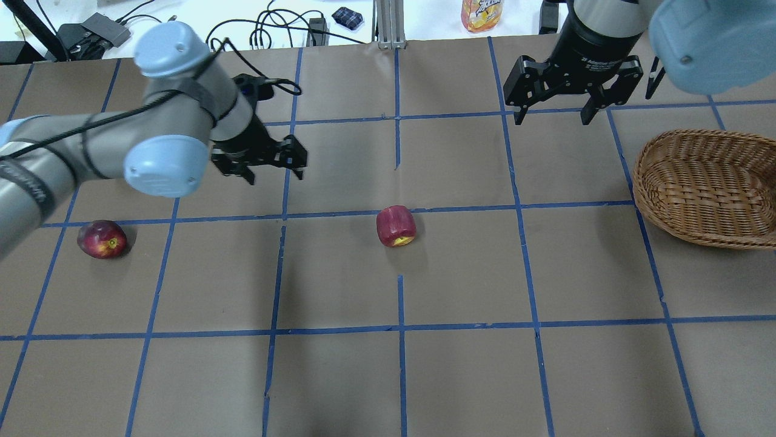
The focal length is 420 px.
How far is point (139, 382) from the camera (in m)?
0.771
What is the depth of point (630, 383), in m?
0.728
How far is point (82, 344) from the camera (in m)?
0.803
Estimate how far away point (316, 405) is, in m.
0.740
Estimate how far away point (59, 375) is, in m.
0.786
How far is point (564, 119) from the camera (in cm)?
95.0
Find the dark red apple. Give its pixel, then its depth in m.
(102, 239), 0.822 m
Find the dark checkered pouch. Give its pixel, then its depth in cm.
(351, 20), 120.5 cm
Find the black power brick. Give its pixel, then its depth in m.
(316, 23), 1.211 m
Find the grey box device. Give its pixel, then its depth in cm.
(91, 39), 122.8 cm
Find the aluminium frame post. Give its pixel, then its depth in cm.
(387, 16), 98.0 cm
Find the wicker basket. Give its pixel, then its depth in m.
(712, 186), 0.851 m
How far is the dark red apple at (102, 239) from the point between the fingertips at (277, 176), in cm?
37.7
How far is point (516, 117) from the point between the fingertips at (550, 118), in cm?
5.2
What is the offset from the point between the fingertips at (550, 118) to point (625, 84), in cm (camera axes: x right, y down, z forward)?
5.8, -2.1, -8.1
